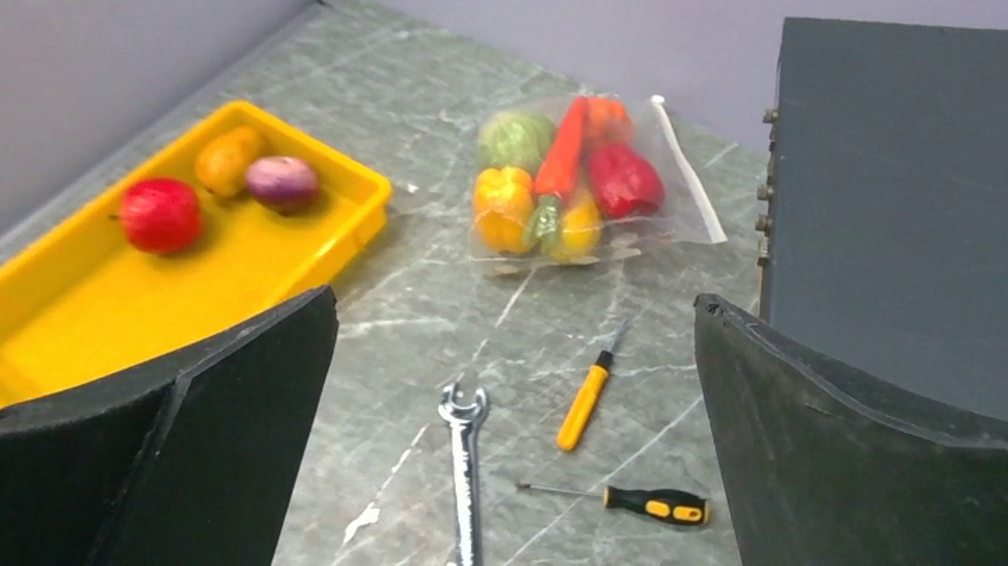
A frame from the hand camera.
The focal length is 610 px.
1. If you measured straight from the zip-top bag at (x=672, y=213) to the yellow tray at (x=55, y=313) with a ruler, what would you get?
About 65.3 cm.
2. Let me know the depth of the zipper.
About 72.0 cm.
3. Edge to edge, how wide is the cabbage?
About 8.0 cm.
4. Say the depth of the black box.
About 31.5 cm.
5. What's farther from the viewpoint: the wrench or the cabbage?
The cabbage.
